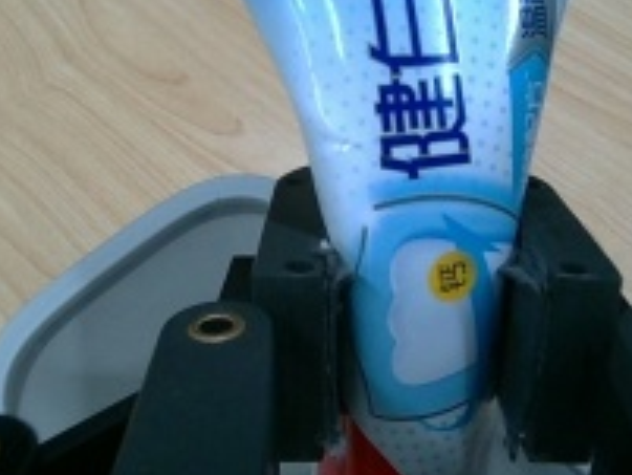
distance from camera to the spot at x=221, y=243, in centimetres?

Roughly 15.4 centimetres from the viewpoint.

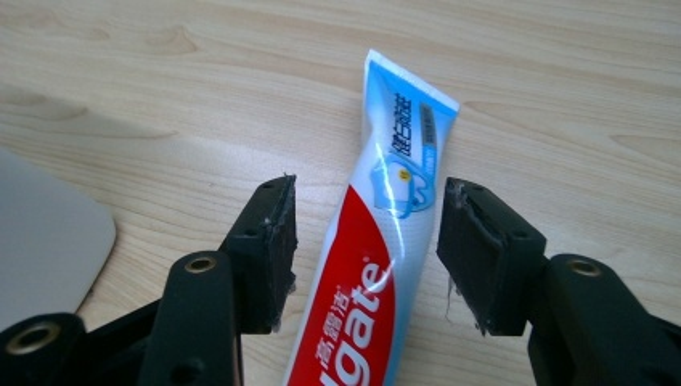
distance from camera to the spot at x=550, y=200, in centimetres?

Roughly 17.0 centimetres from the viewpoint.

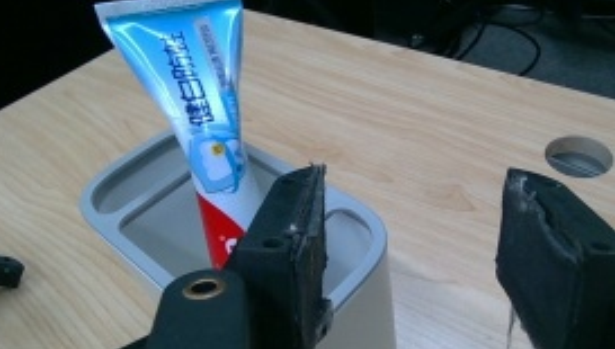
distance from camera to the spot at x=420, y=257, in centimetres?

Roughly 31.5 centimetres from the viewpoint.

